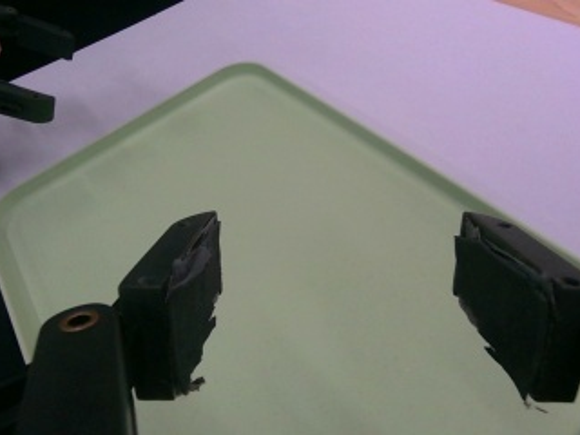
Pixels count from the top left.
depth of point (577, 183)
Around 25.6 centimeters.
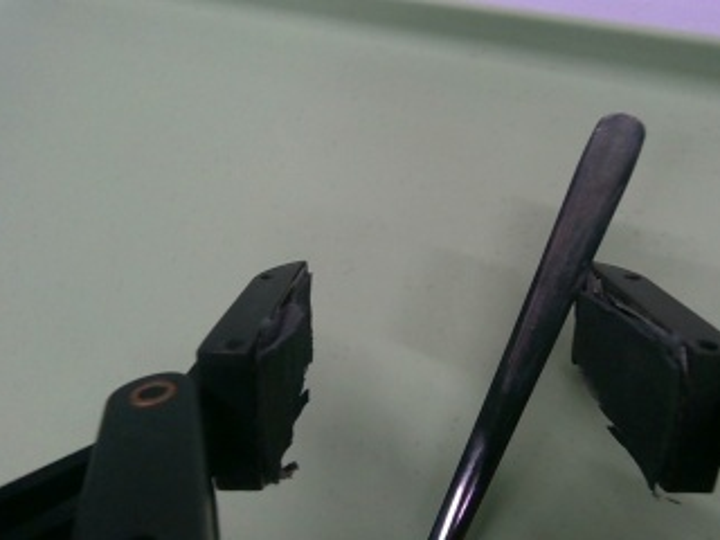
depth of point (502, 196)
Around 13.2 centimeters.
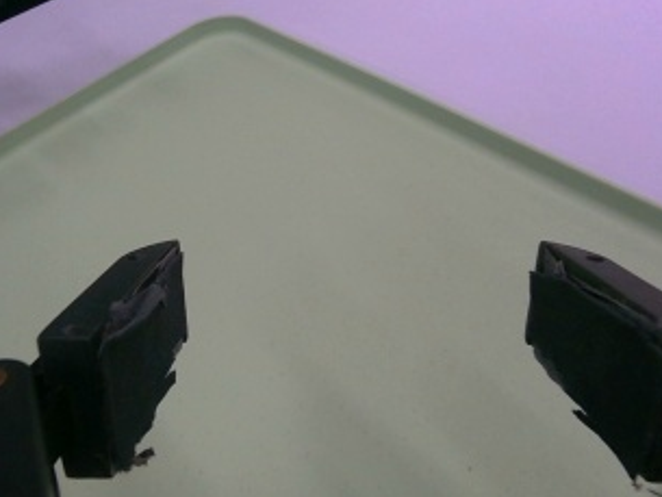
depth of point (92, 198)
Around 27.0 centimeters.
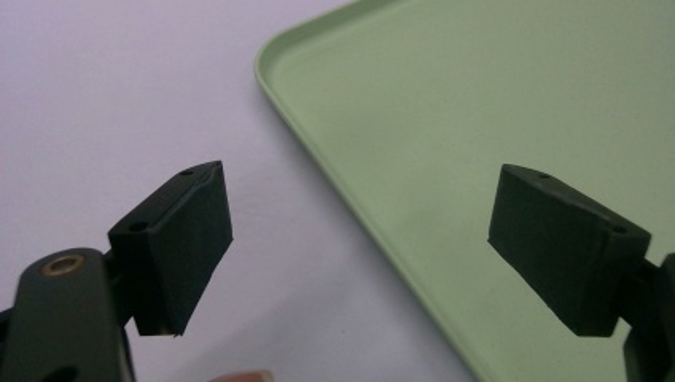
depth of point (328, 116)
Around 19.4 centimeters.
